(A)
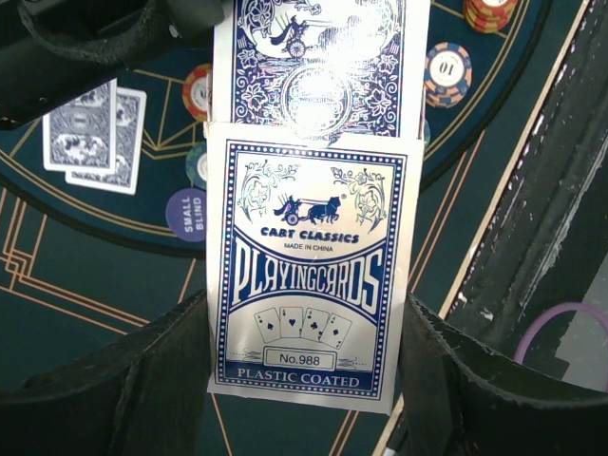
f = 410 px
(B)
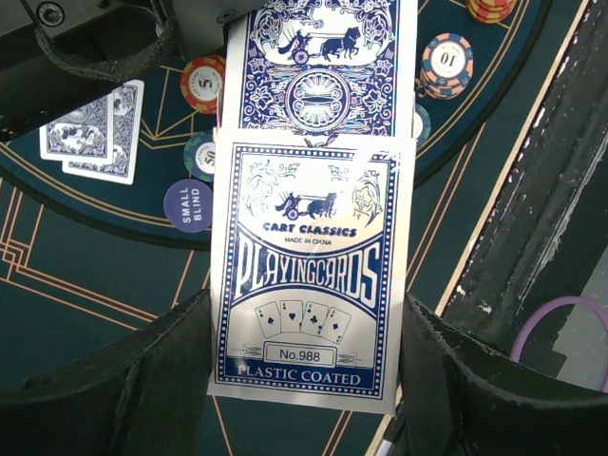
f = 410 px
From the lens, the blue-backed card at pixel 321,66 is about 5.1 inches away.
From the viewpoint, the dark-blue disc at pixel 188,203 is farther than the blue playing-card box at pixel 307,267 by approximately 9.3 inches.
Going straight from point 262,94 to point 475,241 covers 11.7 inches.
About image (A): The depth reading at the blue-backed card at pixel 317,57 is 4.5 inches.
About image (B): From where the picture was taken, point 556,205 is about 13.9 inches away.
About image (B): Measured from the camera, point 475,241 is 14.4 inches away.
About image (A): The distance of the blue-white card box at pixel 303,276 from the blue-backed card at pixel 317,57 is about 2.5 inches.
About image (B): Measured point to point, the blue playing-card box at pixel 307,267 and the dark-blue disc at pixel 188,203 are 10.2 inches apart.
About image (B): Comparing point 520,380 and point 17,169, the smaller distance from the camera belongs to point 520,380.
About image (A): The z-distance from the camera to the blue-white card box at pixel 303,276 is 4.9 inches.
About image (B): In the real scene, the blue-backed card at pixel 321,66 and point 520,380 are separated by 4.1 inches, point to point.
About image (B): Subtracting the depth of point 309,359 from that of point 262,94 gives 1.7 inches.
